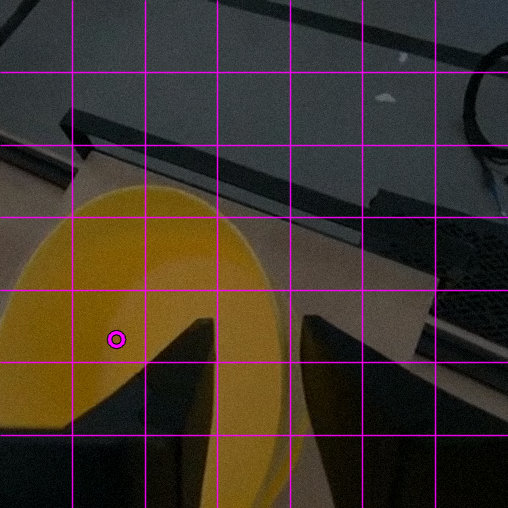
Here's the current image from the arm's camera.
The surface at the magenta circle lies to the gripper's left.
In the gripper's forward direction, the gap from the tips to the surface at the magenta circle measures 2 inches.
